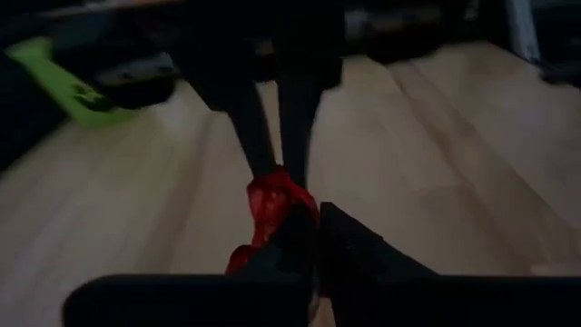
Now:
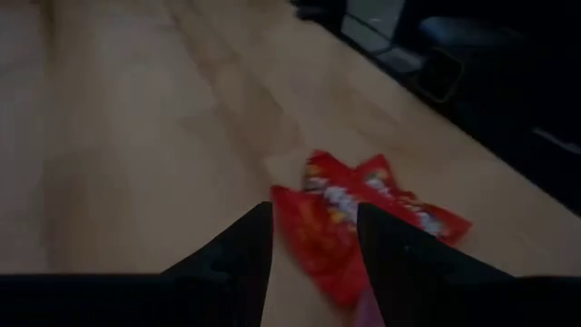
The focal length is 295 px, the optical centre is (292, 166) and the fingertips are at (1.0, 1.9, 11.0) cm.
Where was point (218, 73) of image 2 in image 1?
[453, 147]
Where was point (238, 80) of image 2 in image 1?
[478, 157]
